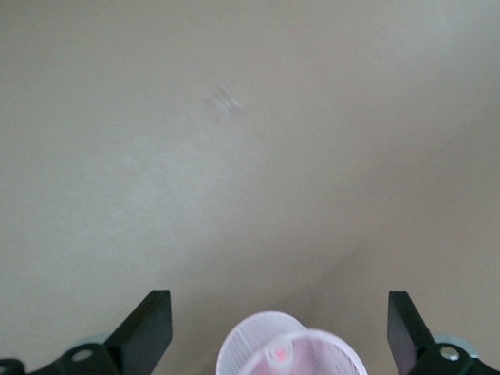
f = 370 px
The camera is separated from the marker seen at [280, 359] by 9.4 inches.
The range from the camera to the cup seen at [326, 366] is 9.4 inches.
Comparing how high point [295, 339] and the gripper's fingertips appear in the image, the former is lower.
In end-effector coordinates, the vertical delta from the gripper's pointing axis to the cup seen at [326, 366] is 3.1 inches down.
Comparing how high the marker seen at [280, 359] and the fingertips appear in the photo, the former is lower.
